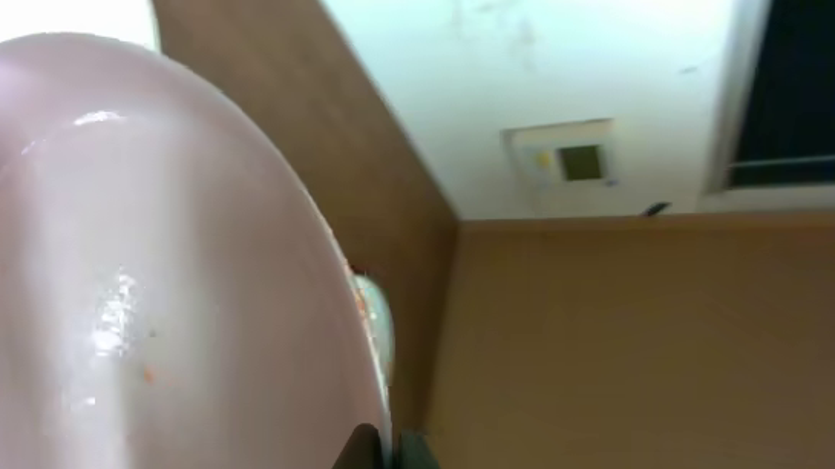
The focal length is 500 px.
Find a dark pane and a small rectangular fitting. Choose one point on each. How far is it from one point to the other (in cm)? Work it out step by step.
Dark pane: at (811, 86), depth ≈ 50.3 cm
Small rectangular fitting: at (570, 155), depth ≈ 65.9 cm
Difference across the image ≈ 19.2 cm
Depth difference = 65.9 - 50.3 = 15.6 cm
Total distance = √(difference across the image² + depth difference²) = √(19.2² + 15.6²) = 24.7 cm
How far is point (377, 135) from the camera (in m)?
0.626
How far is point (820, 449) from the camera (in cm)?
55.7
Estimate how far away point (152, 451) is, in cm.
14.7
